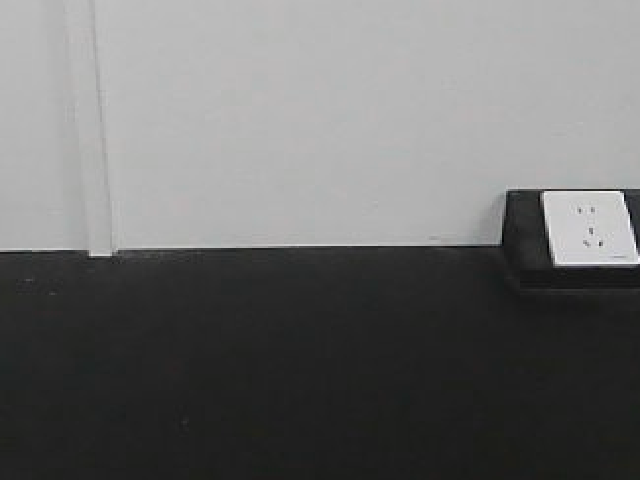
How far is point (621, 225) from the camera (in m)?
0.992
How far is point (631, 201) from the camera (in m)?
1.014
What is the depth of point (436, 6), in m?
0.944
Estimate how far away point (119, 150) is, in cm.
100.3
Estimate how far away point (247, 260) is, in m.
1.028
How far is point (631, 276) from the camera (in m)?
0.973
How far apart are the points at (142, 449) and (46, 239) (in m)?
0.346
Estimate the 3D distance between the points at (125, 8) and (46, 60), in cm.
9.7
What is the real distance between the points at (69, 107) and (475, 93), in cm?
41.1
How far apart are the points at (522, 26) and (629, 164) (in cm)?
20.1
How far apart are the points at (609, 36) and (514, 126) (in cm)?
12.8
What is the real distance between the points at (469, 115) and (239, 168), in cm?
24.5
